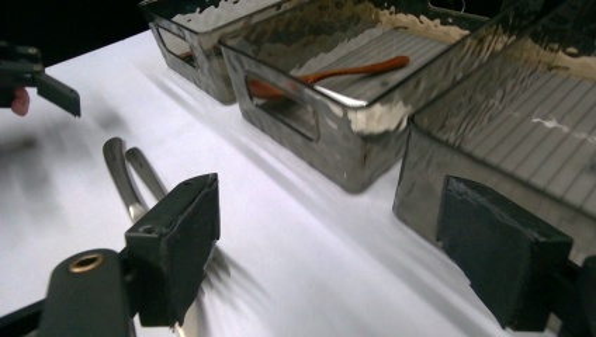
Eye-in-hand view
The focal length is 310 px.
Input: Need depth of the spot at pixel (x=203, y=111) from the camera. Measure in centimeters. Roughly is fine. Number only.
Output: 32
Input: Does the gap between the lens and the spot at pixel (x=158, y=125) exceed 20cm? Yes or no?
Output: Yes.
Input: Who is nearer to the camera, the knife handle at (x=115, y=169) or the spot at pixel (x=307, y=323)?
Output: spot at pixel (x=307, y=323)
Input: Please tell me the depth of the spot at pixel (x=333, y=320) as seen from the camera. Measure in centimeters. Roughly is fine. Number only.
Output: 16
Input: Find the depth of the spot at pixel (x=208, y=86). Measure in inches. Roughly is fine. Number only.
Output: 13
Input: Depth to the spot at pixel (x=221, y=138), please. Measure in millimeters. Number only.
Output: 282
